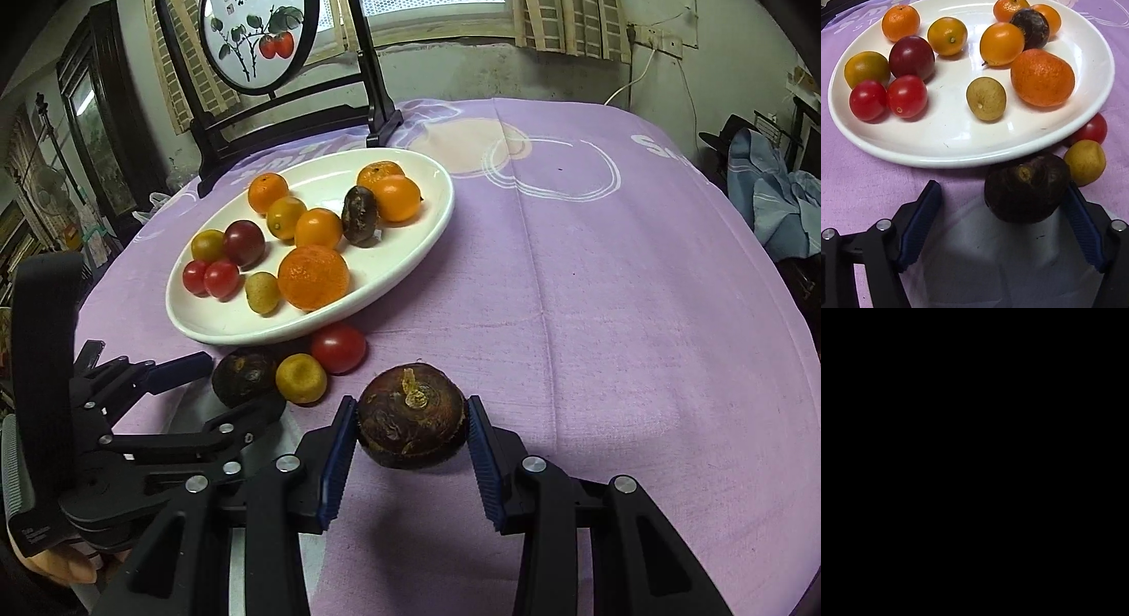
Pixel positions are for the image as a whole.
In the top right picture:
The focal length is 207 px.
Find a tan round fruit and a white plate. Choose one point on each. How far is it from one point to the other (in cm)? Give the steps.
Tan round fruit: pixel (986, 99), depth ≈ 12.3 cm
White plate: pixel (950, 146), depth ≈ 12.5 cm
Gap across the image ≈ 3.6 cm
Depth gap = 12.5 - 12.3 = 0.2 cm
Straight-line distance = √(gap across the image² + depth gap²) = √(3.6² + 0.2²) = 3.6 cm
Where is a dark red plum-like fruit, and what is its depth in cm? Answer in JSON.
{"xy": [912, 57], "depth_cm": 13.7}
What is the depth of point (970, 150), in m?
0.119
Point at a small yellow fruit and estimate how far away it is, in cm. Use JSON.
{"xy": [1085, 162], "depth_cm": 10.8}
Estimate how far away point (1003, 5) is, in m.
0.196
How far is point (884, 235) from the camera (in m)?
0.063
